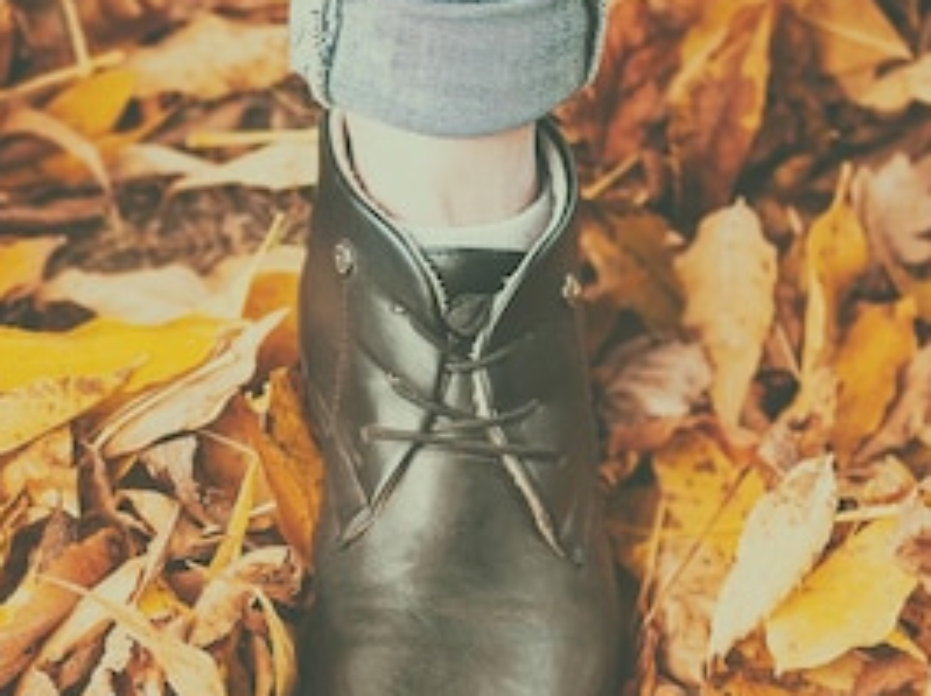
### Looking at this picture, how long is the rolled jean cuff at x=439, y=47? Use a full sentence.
Measured along its longest side, the rolled jean cuff at x=439, y=47 is about 9.5 centimetres.

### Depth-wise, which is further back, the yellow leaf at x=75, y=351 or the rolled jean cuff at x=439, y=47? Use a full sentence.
Of the yellow leaf at x=75, y=351 and the rolled jean cuff at x=439, y=47, the one sitting further away is the yellow leaf.

